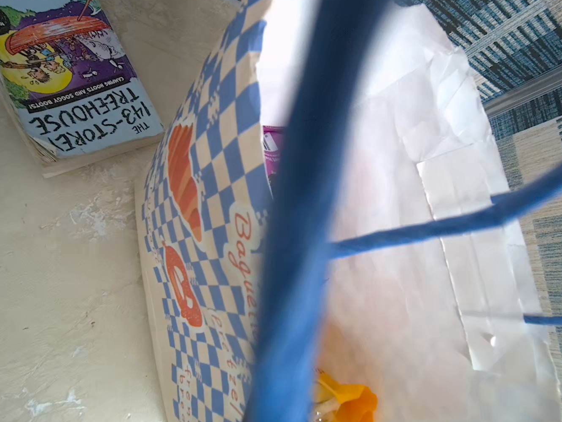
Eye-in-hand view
Between pixel <473, 322> and the book at pixel <61, 69>, what's the distance, in mm? Answer: 444
Depth estimate for pixel <494, 66>, please. Give it in mm. Answer: 682
What's the straight distance from pixel <120, 379> over to pixel <494, 66>, in mm? Answer: 908
How far do you reckon pixel <100, 69> is from pixel <150, 17>, in mm? Answer: 124
Find the depth of the book at pixel <61, 69>. Give it in mm. Answer: 285
Which sits in front relative to the camera, pixel <150, 17> or pixel <120, 379>? Answer: pixel <120, 379>
depth of pixel <47, 120>
Give it in mm. Answer: 263
What is the distance between the camera and pixel <6, 316>, in mm? Answer: 242
